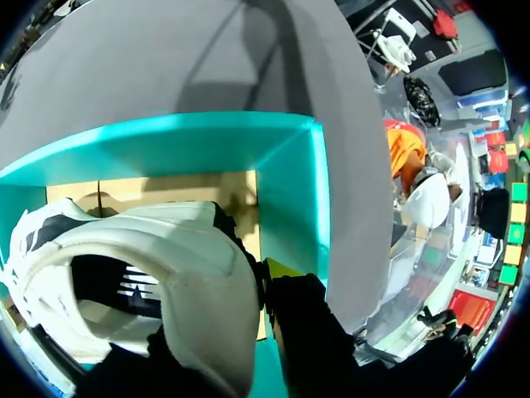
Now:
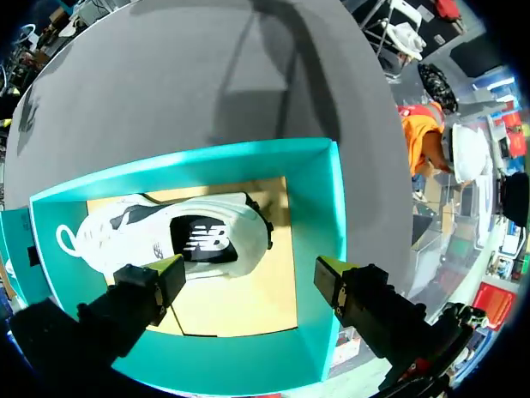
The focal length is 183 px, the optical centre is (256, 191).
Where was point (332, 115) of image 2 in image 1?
[311, 110]
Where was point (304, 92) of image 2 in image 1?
[282, 84]
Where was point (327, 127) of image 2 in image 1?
hidden
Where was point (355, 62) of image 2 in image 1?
[339, 60]
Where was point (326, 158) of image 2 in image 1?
[306, 143]
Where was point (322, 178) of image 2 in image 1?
[301, 171]
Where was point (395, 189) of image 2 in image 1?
[375, 193]
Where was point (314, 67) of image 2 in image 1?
[295, 60]
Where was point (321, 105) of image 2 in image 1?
[299, 99]
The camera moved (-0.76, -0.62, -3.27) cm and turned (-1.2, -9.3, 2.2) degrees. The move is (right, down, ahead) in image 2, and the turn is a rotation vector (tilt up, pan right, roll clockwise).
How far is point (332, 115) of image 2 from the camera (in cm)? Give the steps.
Match in image 1: (311, 110)
Lens distortion: too large to triangulate
Depth by eye ≈ 26.2 cm
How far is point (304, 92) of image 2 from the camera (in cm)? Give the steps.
Match in image 1: (282, 84)
Lens distortion: too large to triangulate
Depth by eye ≈ 25.8 cm
